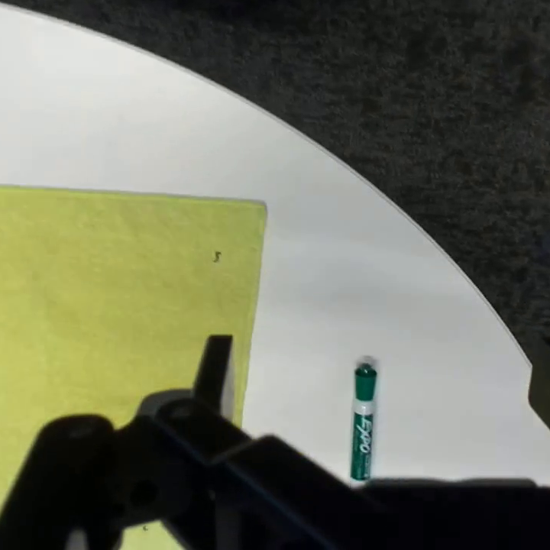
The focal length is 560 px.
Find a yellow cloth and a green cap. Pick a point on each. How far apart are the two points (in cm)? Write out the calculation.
Yellow cloth: at (43, 296), depth: about 44.8 cm
Green cap: at (366, 373), depth: about 47.0 cm
Gap in the image plane: about 26.9 cm
Depth gap = 47.0 - 44.8 = 2.2 cm
Total distance = sqrt(gap in the image plane^2 + depth gap^2) = sqrt(26.9^2 + 2.2^2) = 27.0 cm
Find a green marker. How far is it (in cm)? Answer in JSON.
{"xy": [363, 407], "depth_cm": 48.1}
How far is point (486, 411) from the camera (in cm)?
48.5
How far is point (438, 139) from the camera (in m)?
1.201
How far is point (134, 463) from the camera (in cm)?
11.0
